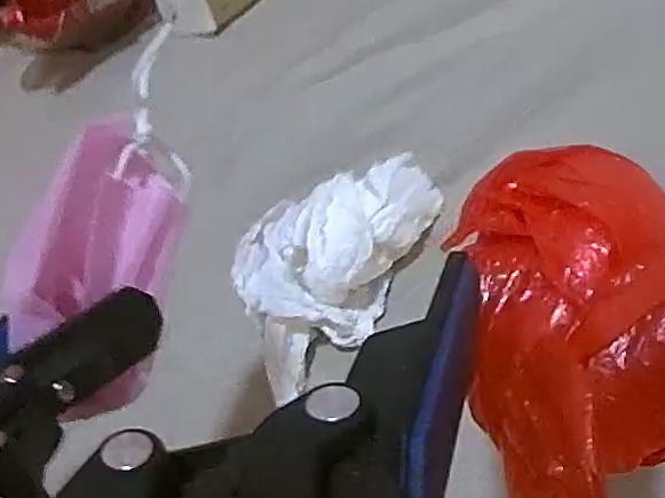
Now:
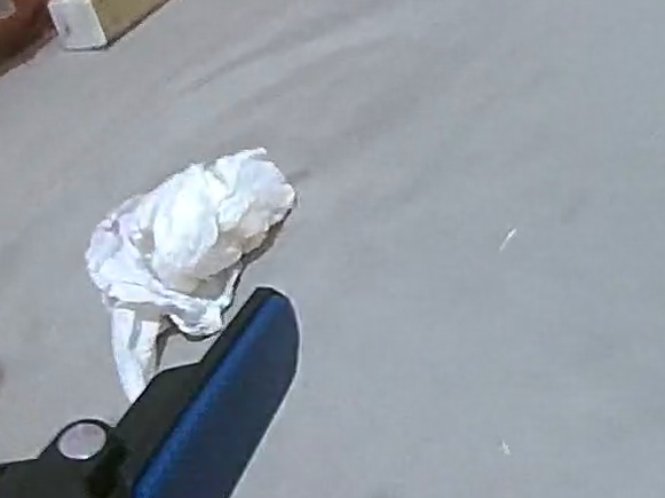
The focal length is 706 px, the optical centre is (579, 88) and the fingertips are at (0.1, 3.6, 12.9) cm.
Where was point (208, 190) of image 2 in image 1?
[362, 204]
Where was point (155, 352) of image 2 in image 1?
[305, 364]
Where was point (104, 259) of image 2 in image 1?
[251, 273]
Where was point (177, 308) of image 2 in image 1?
[329, 321]
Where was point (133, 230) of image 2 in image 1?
[282, 244]
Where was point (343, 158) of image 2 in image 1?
[487, 158]
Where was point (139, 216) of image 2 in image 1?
[287, 230]
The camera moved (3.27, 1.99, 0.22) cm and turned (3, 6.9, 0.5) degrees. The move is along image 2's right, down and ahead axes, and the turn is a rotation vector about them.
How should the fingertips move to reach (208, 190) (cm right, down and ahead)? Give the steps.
In image 1: (362, 204)
Lens distortion: too large to triangulate
Depth ≈ 26.4 cm
Right of the camera ≈ -15.5 cm
Down from the camera ≈ 4.3 cm
From the fingertips = (right, down, depth) - fingertips = (-15.5, 4.3, 26.4) - (0.1, 3.6, 12.9) = (-15.6, 0.7, 13.5) cm
If I closed now, would that point be between the fingertips? no
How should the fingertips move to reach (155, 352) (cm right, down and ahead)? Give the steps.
In image 1: (305, 364)
Lens distortion: too large to triangulate
Depth ≈ 23.8 cm
Right of the camera ≈ -17.5 cm
Down from the camera ≈ 10.9 cm
From the fingertips = (right, down, depth) - fingertips = (-17.5, 10.9, 23.8) - (0.1, 3.6, 12.9) = (-17.6, 7.3, 10.9) cm
If I closed now, would that point be between the fingertips? no
